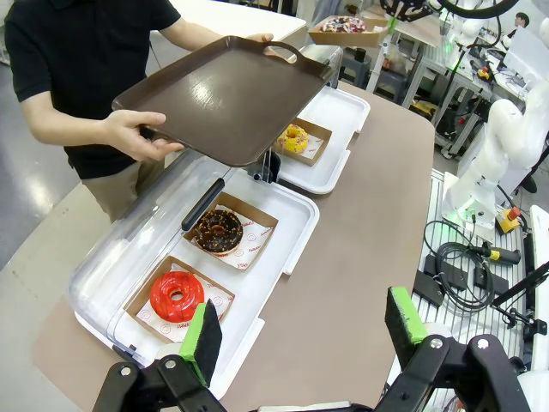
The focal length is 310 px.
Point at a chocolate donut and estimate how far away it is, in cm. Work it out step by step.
Position in the image: (218, 232)
Endpoints: (195, 231), (242, 231)
Size in the image = 242 - 195 = 47 px
Physical size: about 8.9 cm
Depth = focal length * physical size / size in the image = 310 * 8.9 / 47 = 58.7 cm
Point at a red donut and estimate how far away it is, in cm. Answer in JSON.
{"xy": [172, 285], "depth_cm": 49.2}
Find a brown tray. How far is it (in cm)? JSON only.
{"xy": [227, 98], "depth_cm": 54.7}
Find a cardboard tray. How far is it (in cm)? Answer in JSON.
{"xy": [369, 39], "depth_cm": 49.4}
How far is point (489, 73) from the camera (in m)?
1.878
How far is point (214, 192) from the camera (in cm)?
41.0
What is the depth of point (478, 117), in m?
2.057
